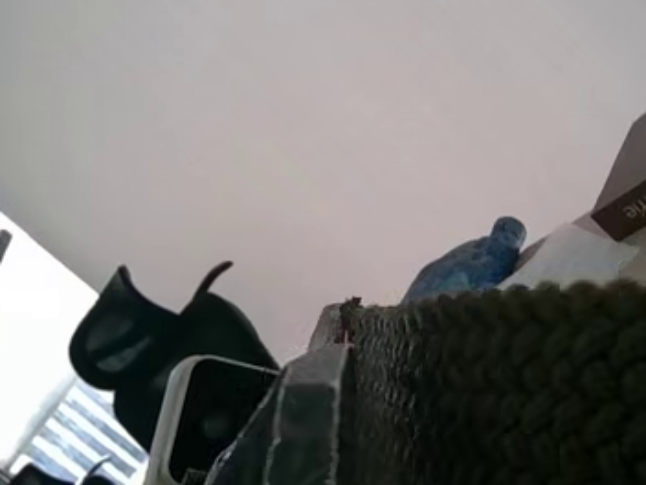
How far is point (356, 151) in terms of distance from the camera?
113.0cm

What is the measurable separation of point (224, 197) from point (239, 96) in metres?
0.20

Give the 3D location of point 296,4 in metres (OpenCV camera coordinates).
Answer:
(-0.035, -0.330, 1.033)

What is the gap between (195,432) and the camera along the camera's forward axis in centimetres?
22.5

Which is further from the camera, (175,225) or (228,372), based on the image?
(175,225)

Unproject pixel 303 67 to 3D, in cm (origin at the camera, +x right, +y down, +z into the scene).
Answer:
(-2.6, -25.5, 108.2)

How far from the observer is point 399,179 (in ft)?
3.70

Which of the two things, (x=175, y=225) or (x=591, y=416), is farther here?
(x=175, y=225)

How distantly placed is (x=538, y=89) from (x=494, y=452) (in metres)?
0.92

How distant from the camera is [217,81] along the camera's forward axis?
1.16 metres

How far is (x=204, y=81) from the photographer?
3.837 feet

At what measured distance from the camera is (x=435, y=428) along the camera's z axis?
0.08 metres

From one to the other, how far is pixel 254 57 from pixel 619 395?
1096 mm

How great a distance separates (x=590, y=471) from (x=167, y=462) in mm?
182

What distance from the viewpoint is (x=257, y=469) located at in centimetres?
7.4

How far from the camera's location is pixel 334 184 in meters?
1.18

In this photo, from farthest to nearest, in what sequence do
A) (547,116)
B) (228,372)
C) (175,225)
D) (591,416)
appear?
(175,225) → (547,116) → (228,372) → (591,416)

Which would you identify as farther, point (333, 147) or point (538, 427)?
point (333, 147)

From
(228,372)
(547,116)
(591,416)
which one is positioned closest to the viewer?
(591,416)

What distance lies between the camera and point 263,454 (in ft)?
0.25

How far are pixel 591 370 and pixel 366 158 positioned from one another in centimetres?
107.7

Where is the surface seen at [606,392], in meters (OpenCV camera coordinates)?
(0.025, 0.013, 0.061)

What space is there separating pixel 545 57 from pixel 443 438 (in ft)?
2.95
